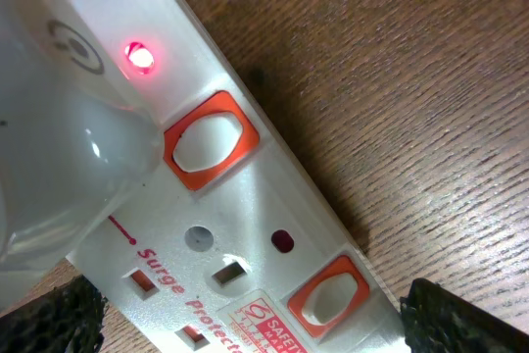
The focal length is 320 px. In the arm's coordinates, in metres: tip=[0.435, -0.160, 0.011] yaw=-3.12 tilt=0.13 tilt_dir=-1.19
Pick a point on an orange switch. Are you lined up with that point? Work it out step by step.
Orange switch: at (331, 295)
Where the gripper would land: (255, 292)
Offset right in the picture ≈ 0.021 m
Offset up in the picture ≈ 0.005 m
Picture right, in the arm's axes = (cos(yaw), sin(yaw)) = (cos(-3.12), sin(-3.12)) = (-1.000, -0.022)
Picture up, in the arm's axes = (-sin(yaw), cos(yaw)) = (0.022, -1.000)
Move = offset right × picture right + offset up × picture up = 0.021 × (-1.000, -0.022) + 0.005 × (0.022, -1.000) = (-0.021, -0.005) m
New position = tip + move = (0.435, -0.160) + (-0.021, -0.005) = (0.414, -0.165) m
Length of the move = √((-0.021)² + (-0.005)²) = 0.022 m
Lined up (within 0.02 m)? 0.022 ≥ 0.02, so no
